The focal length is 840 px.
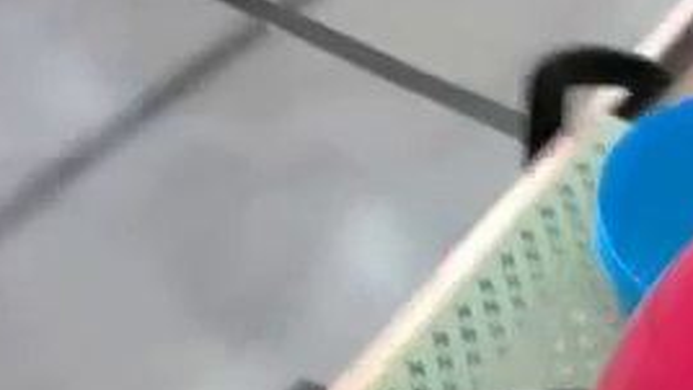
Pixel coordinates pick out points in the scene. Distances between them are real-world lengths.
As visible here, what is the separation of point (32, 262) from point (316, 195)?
21.97 inches

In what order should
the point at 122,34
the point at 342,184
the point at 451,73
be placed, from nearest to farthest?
the point at 342,184 → the point at 451,73 → the point at 122,34

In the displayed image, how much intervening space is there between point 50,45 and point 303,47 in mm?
626

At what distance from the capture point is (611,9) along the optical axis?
205.1 centimetres

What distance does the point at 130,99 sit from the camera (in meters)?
2.075

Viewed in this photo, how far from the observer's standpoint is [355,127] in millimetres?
1896

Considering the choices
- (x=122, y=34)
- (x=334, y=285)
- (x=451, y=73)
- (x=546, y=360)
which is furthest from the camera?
(x=122, y=34)

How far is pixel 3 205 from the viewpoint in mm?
1895

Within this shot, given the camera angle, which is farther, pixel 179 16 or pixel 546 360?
pixel 179 16

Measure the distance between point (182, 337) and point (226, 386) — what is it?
0.143 metres

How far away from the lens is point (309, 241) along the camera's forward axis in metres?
1.686

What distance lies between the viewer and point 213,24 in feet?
7.343

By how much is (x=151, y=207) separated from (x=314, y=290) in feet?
1.387

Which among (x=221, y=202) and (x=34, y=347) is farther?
(x=221, y=202)

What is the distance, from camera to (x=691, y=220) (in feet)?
1.048

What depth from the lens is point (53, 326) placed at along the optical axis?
1646 mm

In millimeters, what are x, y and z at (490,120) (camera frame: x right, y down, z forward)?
(315, -164, 1845)

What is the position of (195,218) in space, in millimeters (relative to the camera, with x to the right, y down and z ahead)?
(-293, 52, 1782)

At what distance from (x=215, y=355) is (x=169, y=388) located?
0.095 metres

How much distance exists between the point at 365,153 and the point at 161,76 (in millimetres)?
575

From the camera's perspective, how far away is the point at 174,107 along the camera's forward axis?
203.7cm

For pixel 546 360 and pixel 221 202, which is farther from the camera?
pixel 221 202

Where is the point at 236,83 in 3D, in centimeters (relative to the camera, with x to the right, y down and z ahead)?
(-24.0, -24.9, 206.6)
